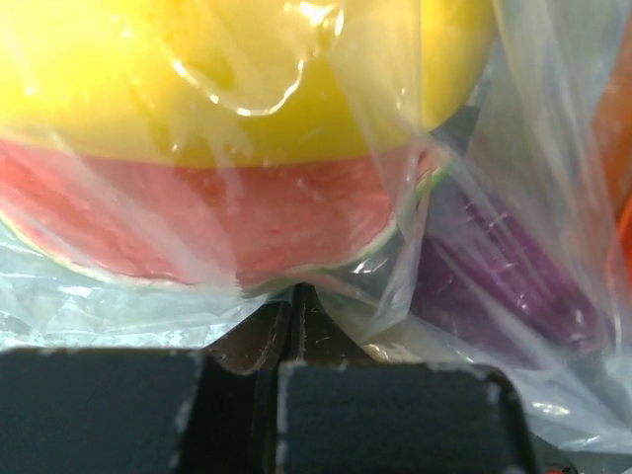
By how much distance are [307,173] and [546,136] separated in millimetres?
97

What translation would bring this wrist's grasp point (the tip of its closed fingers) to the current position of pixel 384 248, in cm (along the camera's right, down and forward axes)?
(3.4, -1.4, 0.6)

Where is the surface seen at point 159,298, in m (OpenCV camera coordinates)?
(-0.063, 0.024, 0.156)

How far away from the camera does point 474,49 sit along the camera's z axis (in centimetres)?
12.5

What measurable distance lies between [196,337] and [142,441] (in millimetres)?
147

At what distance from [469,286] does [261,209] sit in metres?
0.102

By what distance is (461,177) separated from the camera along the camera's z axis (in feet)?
0.484

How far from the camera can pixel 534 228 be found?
0.163 m

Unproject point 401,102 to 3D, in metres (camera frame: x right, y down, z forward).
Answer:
(0.029, -0.045, 0.127)

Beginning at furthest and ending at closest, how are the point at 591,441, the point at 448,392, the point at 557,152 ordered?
the point at 591,441
the point at 557,152
the point at 448,392

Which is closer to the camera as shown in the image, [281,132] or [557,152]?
[281,132]

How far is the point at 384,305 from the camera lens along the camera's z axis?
0.554 ft

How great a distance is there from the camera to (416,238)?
0.157m

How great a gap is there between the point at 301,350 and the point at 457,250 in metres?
0.106

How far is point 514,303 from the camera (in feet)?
0.586

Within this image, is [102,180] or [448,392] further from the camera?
[102,180]

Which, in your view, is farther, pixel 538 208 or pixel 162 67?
pixel 538 208

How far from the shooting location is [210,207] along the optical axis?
0.135 m

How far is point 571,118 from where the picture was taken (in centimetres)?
14.7

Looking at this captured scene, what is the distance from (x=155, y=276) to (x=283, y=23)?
0.336 ft

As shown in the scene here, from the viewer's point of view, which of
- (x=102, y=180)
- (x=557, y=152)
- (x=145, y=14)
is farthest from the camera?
(x=557, y=152)

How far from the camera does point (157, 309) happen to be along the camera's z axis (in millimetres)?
159

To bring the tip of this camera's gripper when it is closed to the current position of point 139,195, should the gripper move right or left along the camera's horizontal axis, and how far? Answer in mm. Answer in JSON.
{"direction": "left", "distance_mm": 55}

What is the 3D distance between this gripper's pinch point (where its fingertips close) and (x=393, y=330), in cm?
5.6

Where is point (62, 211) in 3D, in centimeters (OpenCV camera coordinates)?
(-9.0, -1.0, 13.7)

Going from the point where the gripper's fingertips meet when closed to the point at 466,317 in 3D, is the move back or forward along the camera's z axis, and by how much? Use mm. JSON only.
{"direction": "forward", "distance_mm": 32}

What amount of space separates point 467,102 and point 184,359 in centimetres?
13.5
